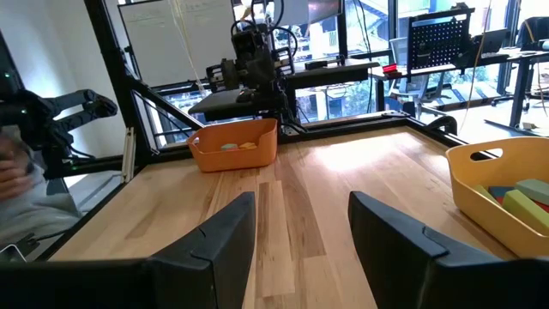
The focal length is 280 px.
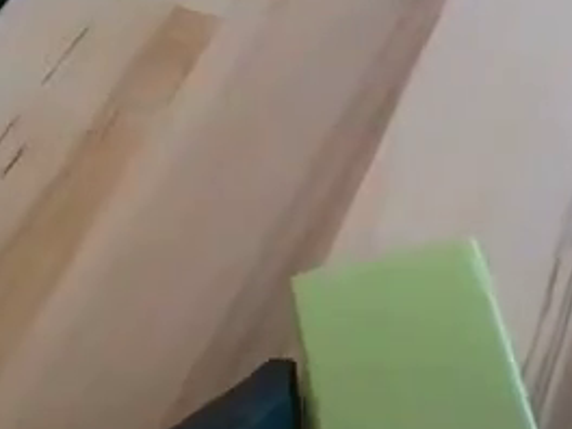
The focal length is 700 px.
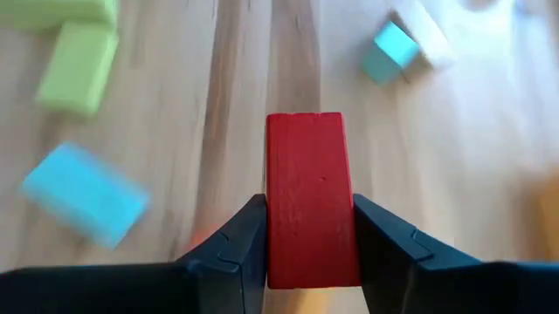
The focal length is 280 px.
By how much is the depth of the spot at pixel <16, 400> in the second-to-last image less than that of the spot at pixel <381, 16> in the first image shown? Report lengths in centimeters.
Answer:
329.1 centimeters
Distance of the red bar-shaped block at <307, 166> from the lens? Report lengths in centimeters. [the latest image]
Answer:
~9.7 centimeters
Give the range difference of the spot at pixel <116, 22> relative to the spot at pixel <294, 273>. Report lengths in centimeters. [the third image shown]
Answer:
~11.9 centimeters
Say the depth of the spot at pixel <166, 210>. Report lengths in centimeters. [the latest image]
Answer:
~18.0 centimeters
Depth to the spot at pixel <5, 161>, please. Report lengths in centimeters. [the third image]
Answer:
~16.7 centimeters
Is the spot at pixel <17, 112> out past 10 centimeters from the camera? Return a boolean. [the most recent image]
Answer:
True
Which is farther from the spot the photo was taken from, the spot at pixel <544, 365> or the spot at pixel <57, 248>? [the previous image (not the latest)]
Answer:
The spot at pixel <57, 248>
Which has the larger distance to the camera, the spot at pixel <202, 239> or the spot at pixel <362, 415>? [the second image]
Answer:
The spot at pixel <202, 239>
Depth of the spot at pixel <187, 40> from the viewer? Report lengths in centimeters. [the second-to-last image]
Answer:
~14.0 centimeters
